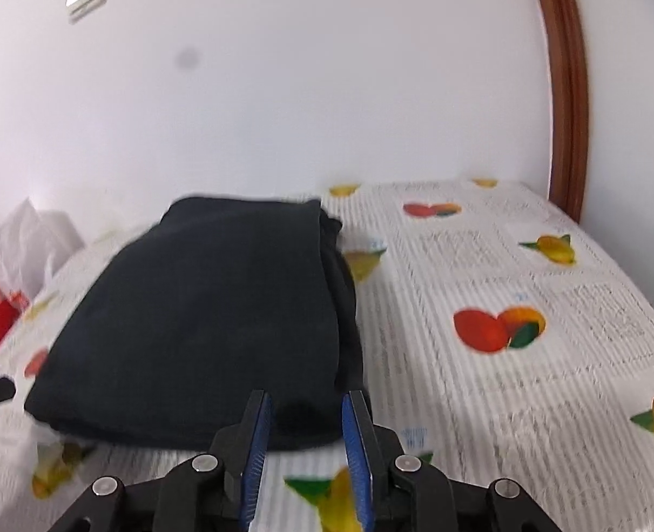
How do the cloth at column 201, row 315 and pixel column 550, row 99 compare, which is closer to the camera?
It's the cloth at column 201, row 315.
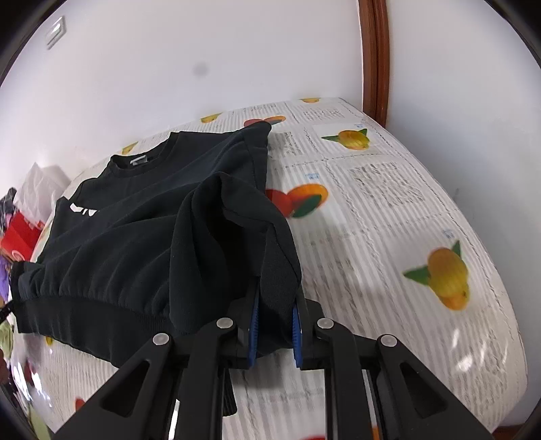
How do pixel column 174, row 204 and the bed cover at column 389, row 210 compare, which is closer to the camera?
It's the bed cover at column 389, row 210.
